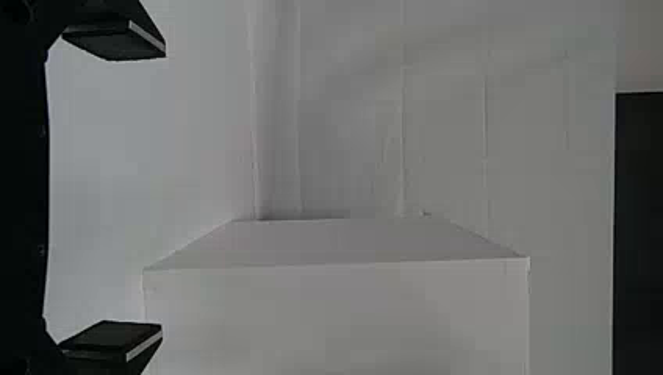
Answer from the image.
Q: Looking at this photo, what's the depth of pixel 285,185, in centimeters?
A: 91.2 centimeters or so.
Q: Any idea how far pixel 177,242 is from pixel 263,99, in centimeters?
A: The distance is about 56.4 centimeters.
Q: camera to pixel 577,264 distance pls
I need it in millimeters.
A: Roughly 935 millimeters.
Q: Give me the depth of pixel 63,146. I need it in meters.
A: Roughly 0.250 meters.
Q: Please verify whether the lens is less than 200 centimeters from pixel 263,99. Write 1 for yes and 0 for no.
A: 1
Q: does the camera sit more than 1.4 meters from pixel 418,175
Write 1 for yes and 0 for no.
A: 0
